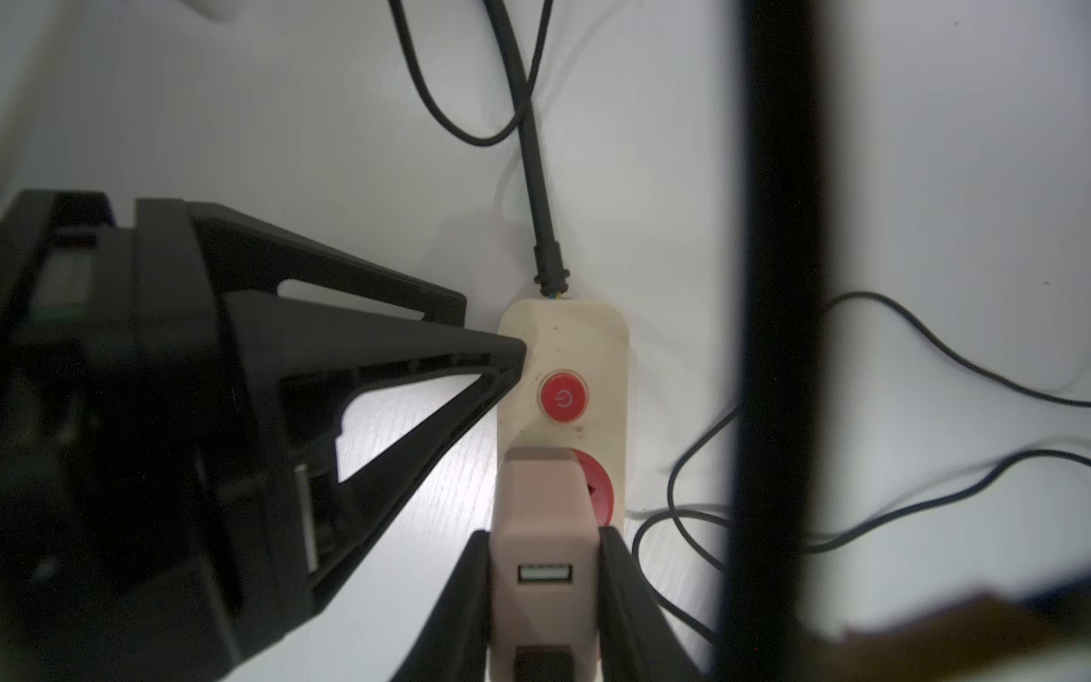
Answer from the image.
Grasp planning: width of the red switch at [562, 396] (centimetres)? Use a full sentence. Answer: The true width of the red switch at [562, 396] is 1.7 cm.
How far away does the red switch at [562, 396] sit from the point where this was shot (centimetres)? Use a full sentence. Answer: The red switch at [562, 396] appears at a camera distance of 13.6 cm.
